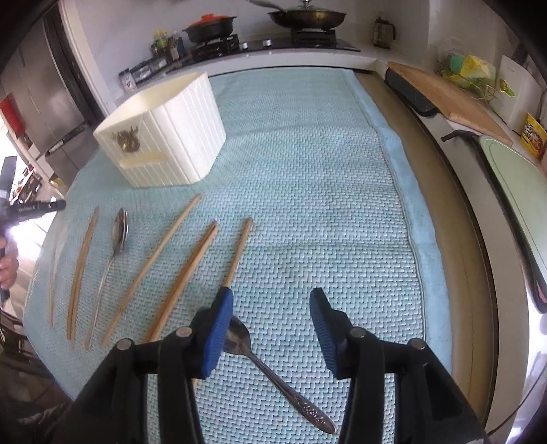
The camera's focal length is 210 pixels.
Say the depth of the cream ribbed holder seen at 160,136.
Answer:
19.7 cm
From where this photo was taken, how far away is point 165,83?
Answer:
23.8 cm
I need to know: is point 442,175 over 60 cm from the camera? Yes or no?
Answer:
No
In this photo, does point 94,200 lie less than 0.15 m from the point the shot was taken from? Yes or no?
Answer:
No
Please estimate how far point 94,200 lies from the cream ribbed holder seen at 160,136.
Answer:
26.1 cm
